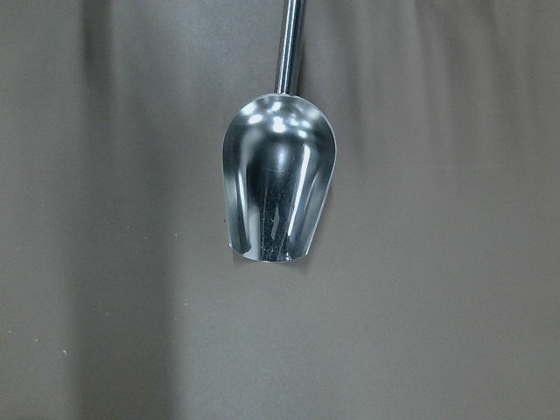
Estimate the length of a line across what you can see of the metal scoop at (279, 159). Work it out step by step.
Real span ≈ 18.2 cm
Opposite edges: (279, 49), (279, 261)
Span in pixels = 261 − 49 = 212 px
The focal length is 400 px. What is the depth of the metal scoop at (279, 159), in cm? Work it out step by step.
Distance from the camera = focal length × real span ÷ span in pixels = 400 × 18.2 ÷ 212 = 34.3 cm
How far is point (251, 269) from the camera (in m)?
0.37
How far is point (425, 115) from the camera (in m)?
0.39
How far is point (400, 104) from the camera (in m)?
0.39
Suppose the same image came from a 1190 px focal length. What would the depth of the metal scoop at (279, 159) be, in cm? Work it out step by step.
Distance from the camera = focal length × real span ÷ span in pixels = 1190 × 18.2 ÷ 212 = 102.2 cm
